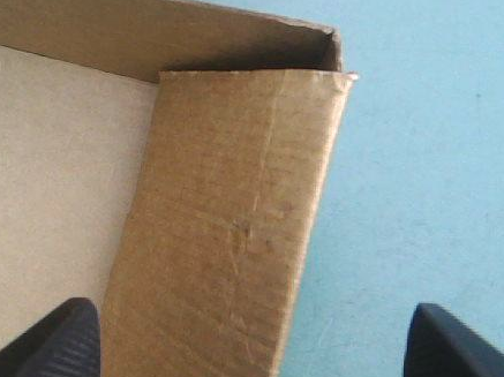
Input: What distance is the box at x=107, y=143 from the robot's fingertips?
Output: 15.9cm.
